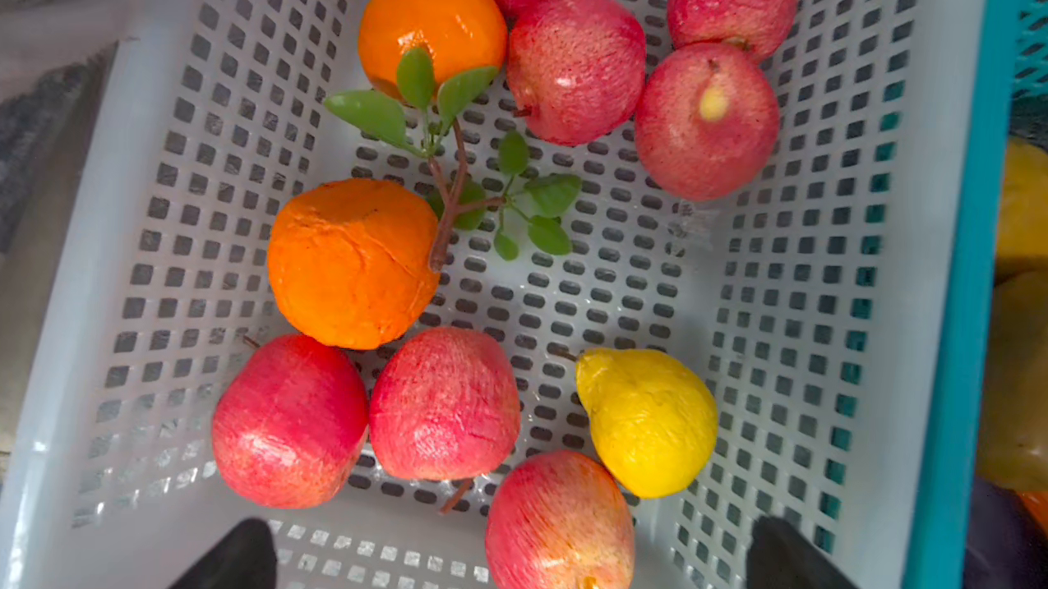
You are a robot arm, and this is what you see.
The yellow fruit located at <647, 402> has a width of 5.1 cm.
The yellow fruit located at <647, 402> is at a depth of 21.8 cm.
